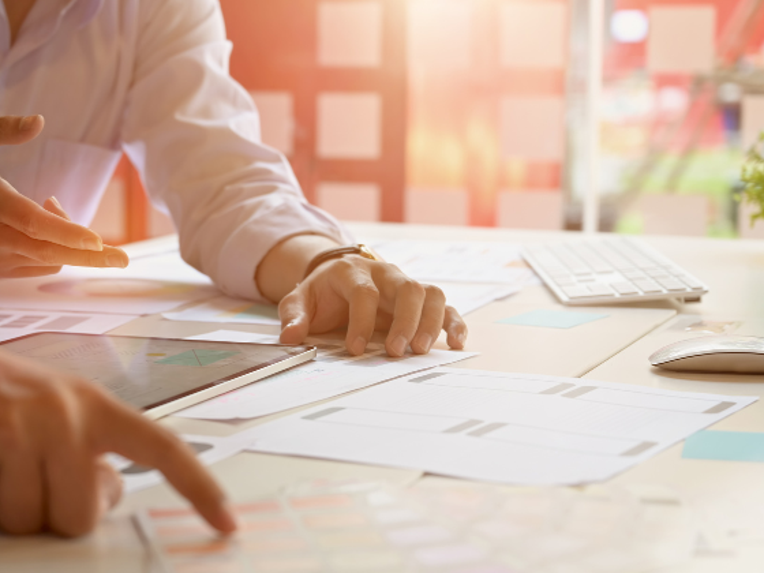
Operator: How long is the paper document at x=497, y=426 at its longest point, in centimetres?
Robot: 29.6
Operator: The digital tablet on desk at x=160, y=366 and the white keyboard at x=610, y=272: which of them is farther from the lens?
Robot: white keyboard
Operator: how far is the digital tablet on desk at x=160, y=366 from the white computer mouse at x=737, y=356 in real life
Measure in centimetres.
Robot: 38.3
